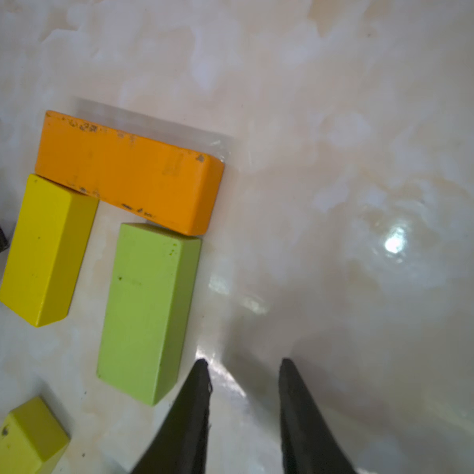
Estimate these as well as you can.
How long is it, the short yellow block seen at (57, 213)? Answer: 6.0 cm
Can you tell how far the lime green block seen at (157, 255) is from the camera? Answer: 9.8 cm
For this image, determine the depth of the long orange block seen at (160, 180). Answer: 9.9 cm
What's the grasp width for the lime green block seen at (157, 255)? Answer: 3.2 cm
What's the distance to the short yellow block seen at (57, 213) from the camera position? Answer: 11.5 cm
How wide do my fingers need to spread to hold the short yellow block seen at (57, 213)? Answer: 3.2 cm
